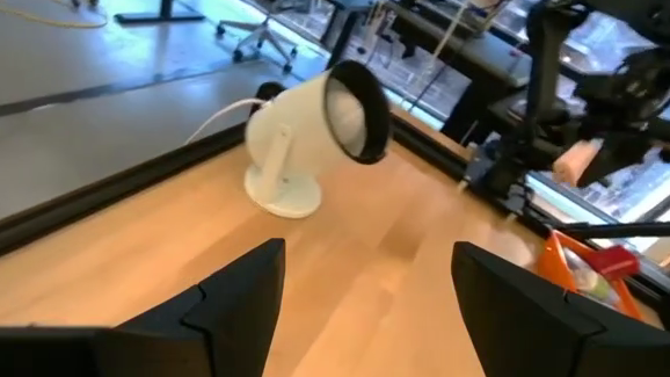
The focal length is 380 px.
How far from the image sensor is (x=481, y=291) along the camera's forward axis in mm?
88

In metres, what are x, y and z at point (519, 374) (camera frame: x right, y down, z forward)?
(0.037, 0.037, 0.074)

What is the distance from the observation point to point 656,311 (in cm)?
66.4

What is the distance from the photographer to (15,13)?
2.043 m

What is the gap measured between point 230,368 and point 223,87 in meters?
2.491

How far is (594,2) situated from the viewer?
60.5cm

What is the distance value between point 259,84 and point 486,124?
1.902m

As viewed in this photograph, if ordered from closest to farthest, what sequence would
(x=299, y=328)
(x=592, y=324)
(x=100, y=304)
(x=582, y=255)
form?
(x=592, y=324), (x=100, y=304), (x=299, y=328), (x=582, y=255)

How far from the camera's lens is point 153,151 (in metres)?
1.691

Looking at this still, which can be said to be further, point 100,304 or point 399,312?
point 399,312

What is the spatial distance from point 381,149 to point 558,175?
26.0cm

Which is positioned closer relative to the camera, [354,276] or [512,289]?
[512,289]

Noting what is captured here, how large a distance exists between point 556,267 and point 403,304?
27.8cm

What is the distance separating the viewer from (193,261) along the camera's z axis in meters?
0.363

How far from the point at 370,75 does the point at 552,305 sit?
14.75 inches

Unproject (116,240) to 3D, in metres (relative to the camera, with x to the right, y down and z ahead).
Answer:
(-0.204, 0.049, 0.346)

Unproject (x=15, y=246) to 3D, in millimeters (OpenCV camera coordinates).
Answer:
(-261, 47, 301)

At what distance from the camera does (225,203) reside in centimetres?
43.9

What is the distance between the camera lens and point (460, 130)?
3.615ft

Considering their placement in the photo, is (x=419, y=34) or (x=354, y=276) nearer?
(x=354, y=276)

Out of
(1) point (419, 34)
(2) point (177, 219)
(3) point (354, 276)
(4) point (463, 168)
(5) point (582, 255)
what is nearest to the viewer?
(2) point (177, 219)

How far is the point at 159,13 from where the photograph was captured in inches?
106.76

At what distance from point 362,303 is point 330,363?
84 millimetres
